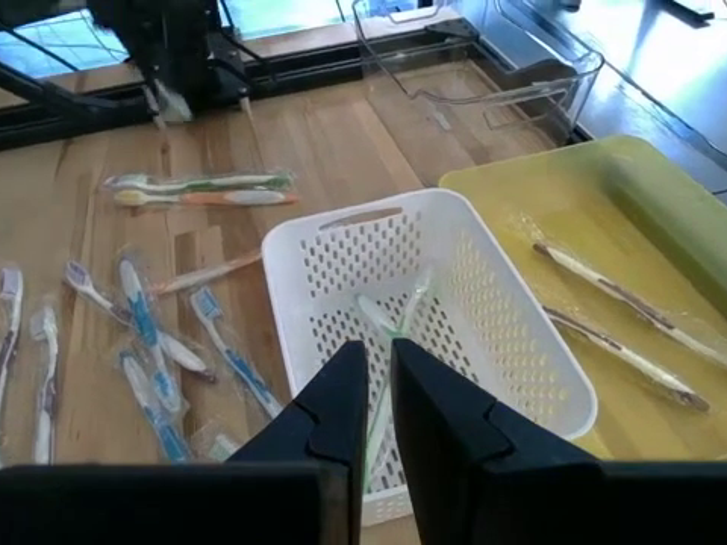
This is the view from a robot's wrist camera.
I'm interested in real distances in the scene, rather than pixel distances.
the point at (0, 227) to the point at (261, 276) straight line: 28.6 cm
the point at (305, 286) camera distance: 37.6 cm
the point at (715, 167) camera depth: 181.8 cm
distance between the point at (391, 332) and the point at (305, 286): 8.2 cm
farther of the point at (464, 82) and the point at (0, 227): the point at (464, 82)
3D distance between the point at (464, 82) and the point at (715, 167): 166.0 cm
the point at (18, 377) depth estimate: 35.7 cm
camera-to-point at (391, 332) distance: 33.4 cm
